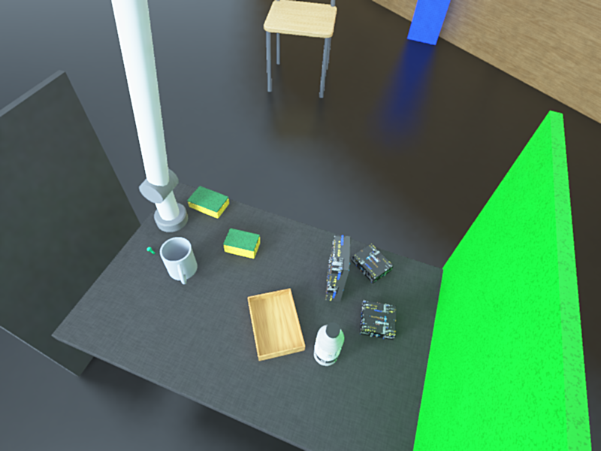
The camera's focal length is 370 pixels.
Please identify which of the box at pixel (372, 263) and the bottle at pixel (328, 343) is nearest the camera.
the bottle

Quick one: the spot at pixel (145, 213) nearer the lens than the spot at pixel (177, 192)? Return a boolean.
false

Camera distance of the spot at pixel (158, 149)? Roughly is fine.
about 85 cm

What's the as-the-crow-flies distance from the bottle at pixel (328, 343) to the spot at pixel (177, 192)? Roughly is fine.
about 69 cm

Is the gap between the camera and the spot at pixel (502, 276) smaller than 27 cm? Return a boolean.
false

Am I right that the spot at pixel (279, 353) is closer to the camera than the spot at pixel (202, 189), or not? Return a boolean.
true

What's the z-distance of the spot at pixel (89, 208) from the camera? Roughly is fine.
about 126 cm

